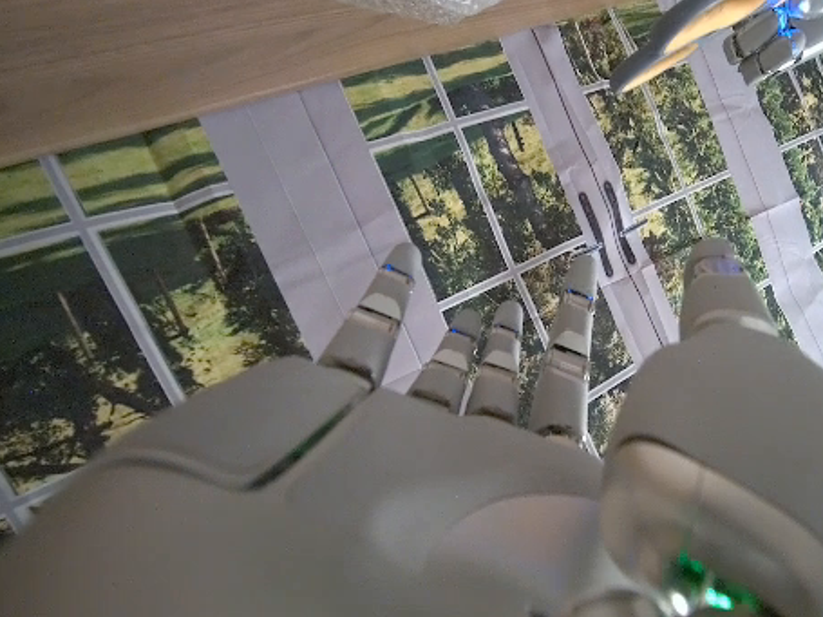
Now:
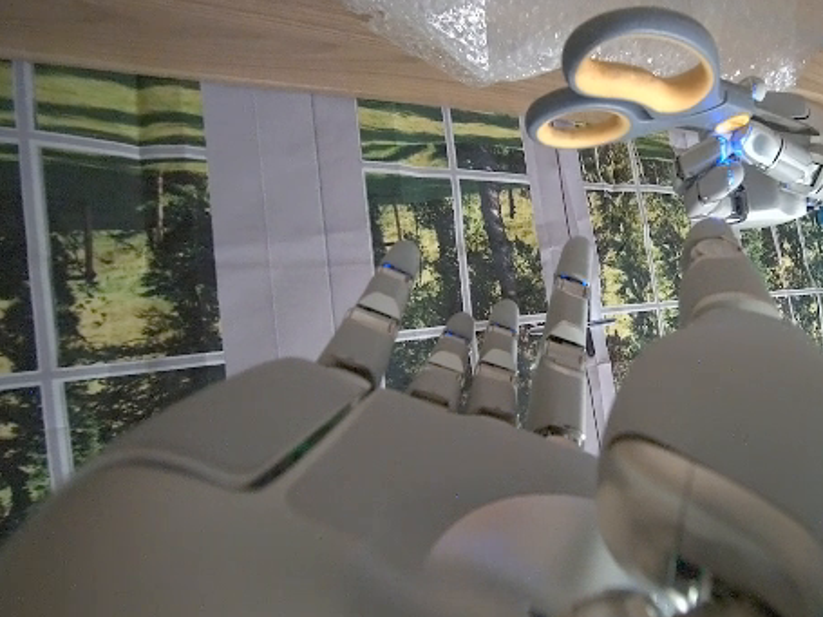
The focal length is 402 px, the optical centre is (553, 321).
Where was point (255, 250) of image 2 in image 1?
[307, 263]
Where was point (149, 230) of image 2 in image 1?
[213, 276]
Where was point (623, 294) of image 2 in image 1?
[649, 191]
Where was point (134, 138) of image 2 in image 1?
[166, 195]
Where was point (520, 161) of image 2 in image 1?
[513, 88]
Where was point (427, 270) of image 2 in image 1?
[459, 230]
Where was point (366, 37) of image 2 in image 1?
[336, 10]
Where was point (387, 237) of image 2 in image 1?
[415, 211]
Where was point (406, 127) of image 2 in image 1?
[395, 92]
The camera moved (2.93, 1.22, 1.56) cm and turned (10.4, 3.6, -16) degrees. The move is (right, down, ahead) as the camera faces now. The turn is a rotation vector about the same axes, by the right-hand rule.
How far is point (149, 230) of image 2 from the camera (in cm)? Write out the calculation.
Same point in image 1: (213, 276)
Lens distortion: small
With the camera's turn undone = (213, 276) rotated by (-10.4, -3.6, 16) degrees = (194, 249)
Parallax in x = 194 - 149 = 45 px
Pixels from centre = 194 - 553 = -359 px
Depth = (focal length × move right - pixels from centre × move ahead) / parallax = (402 × 2.93 - (-359) × 1.56) / 45 = (1177.86 - (-560.04)) / 45 = 1737.9 / 45 = 38.6 cm
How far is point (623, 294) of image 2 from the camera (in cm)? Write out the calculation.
Same point in image 1: (649, 191)
Lens distortion: small, but non-square pixels can throw off triangulation
Depth by eye ≈ 66.3 cm
